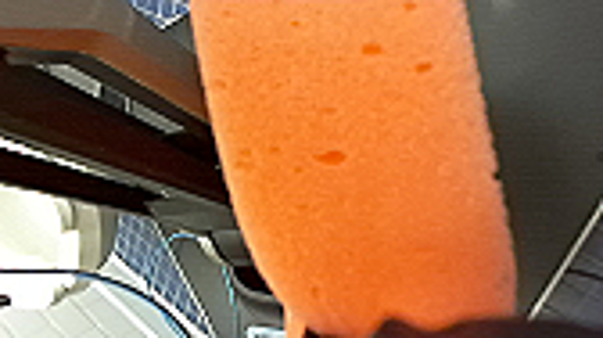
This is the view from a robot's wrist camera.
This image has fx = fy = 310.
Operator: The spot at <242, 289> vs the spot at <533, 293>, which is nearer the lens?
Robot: The spot at <533, 293>.
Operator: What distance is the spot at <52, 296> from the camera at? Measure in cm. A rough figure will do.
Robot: ~48 cm.
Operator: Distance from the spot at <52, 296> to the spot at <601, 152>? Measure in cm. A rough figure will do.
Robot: ~69 cm.
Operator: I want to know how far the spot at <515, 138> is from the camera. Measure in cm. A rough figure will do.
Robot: ~28 cm.
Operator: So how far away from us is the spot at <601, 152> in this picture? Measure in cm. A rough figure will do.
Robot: ~25 cm.
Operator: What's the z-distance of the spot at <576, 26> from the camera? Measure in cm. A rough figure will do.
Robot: ~25 cm.
